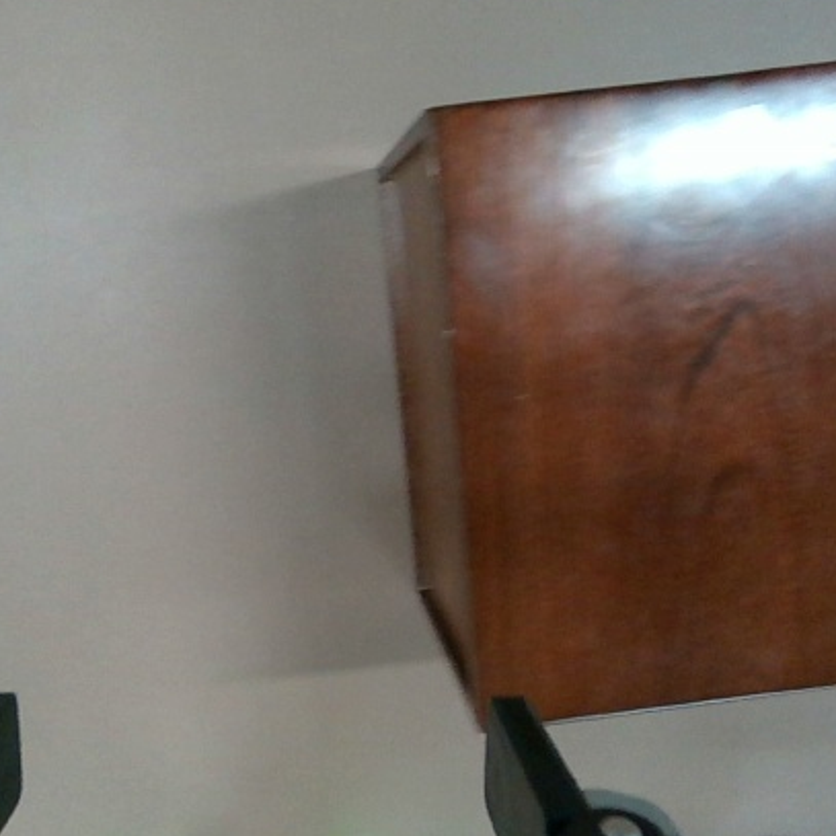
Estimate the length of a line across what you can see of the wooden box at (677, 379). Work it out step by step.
Actual size ≈ 33.9 cm
Edge pixels: (650, 85), (708, 699)
Size in the image = √((708 - 650)² + (699 - 85)²) = 617 px
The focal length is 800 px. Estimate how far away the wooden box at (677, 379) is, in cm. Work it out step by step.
Depth = focal length · actual size / size in the image = 800 · 33.9 / 617 = 44.0 cm
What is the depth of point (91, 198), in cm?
59.9
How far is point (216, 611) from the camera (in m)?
0.661
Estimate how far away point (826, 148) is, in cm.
40.3
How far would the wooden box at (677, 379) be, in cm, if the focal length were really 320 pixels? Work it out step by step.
Depth = focal length · actual size / size in the image = 320 · 33.9 / 617 = 17.6 cm
